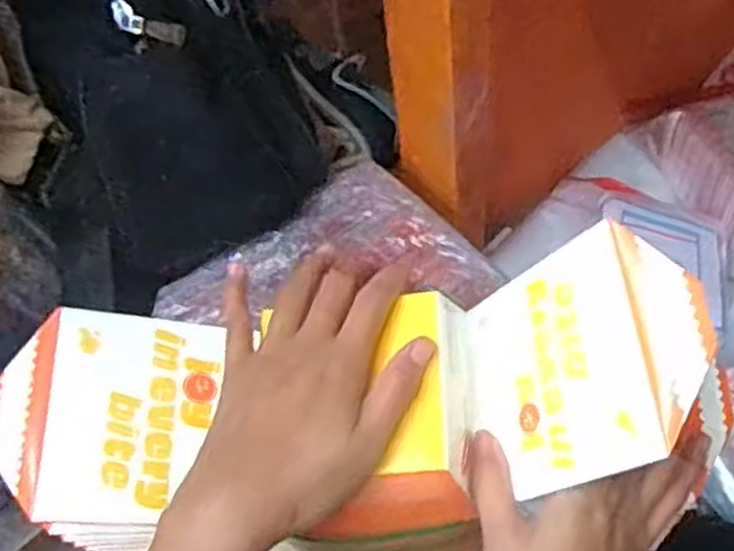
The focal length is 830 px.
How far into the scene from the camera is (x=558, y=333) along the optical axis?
0.373 meters

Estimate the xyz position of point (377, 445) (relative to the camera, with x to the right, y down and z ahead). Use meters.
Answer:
(0.005, 0.074, 0.355)

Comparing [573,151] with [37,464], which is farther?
[573,151]

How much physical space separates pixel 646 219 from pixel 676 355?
478 mm

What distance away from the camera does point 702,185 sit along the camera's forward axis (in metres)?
0.809

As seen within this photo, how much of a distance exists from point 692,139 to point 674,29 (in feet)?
0.393

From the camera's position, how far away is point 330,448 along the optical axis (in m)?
0.341

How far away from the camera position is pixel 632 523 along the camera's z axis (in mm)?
363

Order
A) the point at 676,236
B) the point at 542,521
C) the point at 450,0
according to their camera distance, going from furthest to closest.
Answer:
the point at 676,236
the point at 450,0
the point at 542,521

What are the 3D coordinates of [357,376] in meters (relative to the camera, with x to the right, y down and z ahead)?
(-0.003, 0.046, 0.370)

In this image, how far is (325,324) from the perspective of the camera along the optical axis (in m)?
0.387

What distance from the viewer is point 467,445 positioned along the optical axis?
1.283ft

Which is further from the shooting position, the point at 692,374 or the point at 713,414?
the point at 713,414

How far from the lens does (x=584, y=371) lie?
1.157 feet

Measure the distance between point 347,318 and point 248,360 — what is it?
0.049 m

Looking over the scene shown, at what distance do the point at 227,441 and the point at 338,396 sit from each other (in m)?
0.052

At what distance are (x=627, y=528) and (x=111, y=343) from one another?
0.272 m

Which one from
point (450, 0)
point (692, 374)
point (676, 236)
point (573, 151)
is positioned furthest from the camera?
point (573, 151)

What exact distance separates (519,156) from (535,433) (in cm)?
48.0

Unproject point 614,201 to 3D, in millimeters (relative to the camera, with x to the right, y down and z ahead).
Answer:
(235, -69, 773)

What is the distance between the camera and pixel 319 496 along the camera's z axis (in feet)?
1.125

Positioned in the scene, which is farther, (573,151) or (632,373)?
(573,151)

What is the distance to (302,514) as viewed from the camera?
340 millimetres
